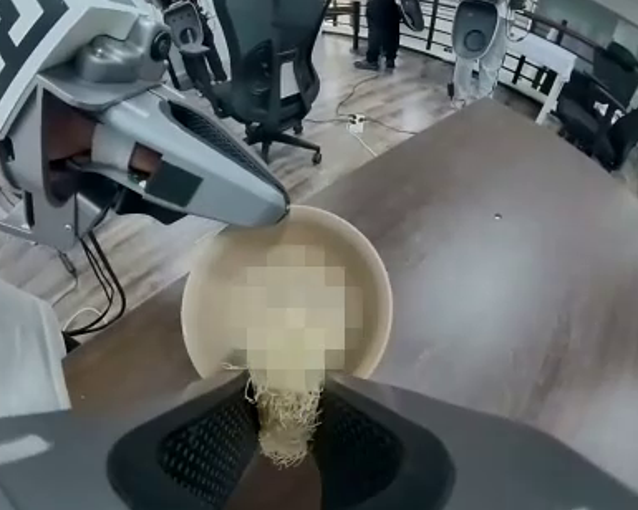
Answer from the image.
camera to the bowl at x=199, y=305 distance pls
A: 13.3 cm
B: 42.3 cm
C: 23.7 cm
D: 75.3 cm
A
the camera and pixel x=300, y=476 less than 20 cm apart?
A: Yes
B: No
A
Need to know if pixel x=315, y=479 is further from the camera than pixel x=141, y=272.
A: No
B: Yes
A
